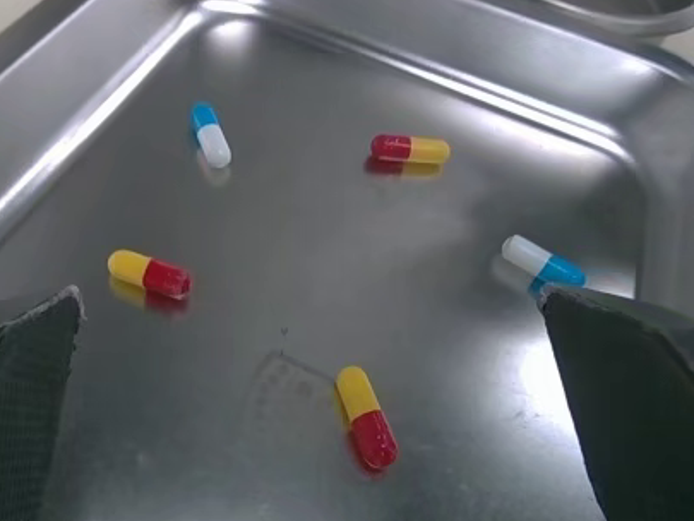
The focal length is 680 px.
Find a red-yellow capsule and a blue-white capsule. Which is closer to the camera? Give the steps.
Red-yellow capsule: at (376, 443), depth ≈ 14.2 cm
Blue-white capsule: at (204, 120), depth ≈ 19.5 cm
Compare the depths: 14.2 < 19.5
Answer: red-yellow capsule
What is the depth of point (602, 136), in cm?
21.5
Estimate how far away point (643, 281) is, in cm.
17.9
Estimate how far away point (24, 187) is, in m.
0.176
